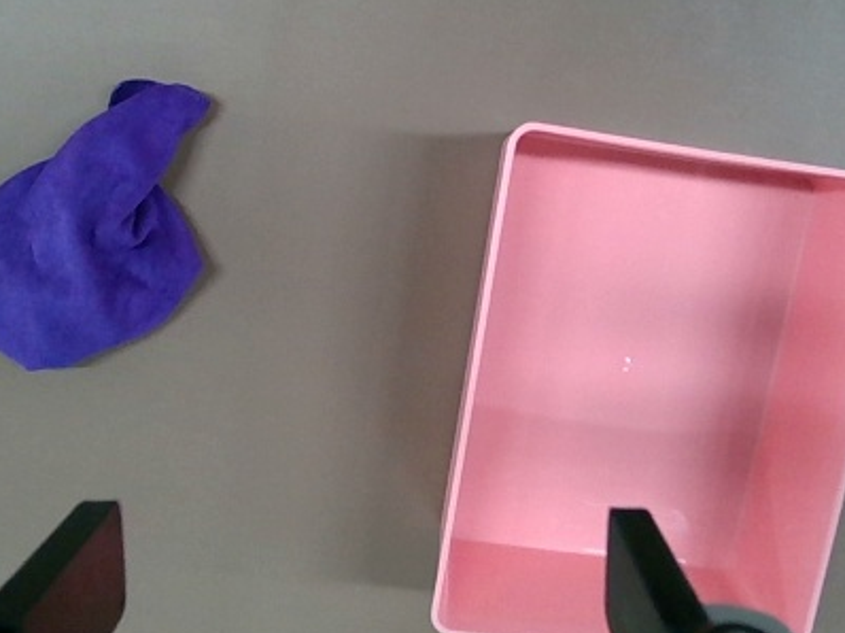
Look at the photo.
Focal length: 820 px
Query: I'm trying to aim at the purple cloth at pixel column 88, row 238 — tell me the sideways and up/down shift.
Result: Adjust 8.0 in left and 0.3 in up.
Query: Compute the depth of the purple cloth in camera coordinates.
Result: About 20.8 in.
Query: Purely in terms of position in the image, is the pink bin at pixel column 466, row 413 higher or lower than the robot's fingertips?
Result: The pink bin at pixel column 466, row 413 is higher in the image.
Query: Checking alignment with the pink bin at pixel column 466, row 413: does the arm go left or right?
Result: Going by the photo, right.
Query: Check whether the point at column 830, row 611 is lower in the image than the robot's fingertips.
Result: Yes.
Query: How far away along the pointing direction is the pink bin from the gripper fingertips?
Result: It's 13.4 in.
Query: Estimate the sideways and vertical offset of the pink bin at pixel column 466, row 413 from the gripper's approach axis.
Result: The gripper should go 1.5 in right and 3.9 in down.
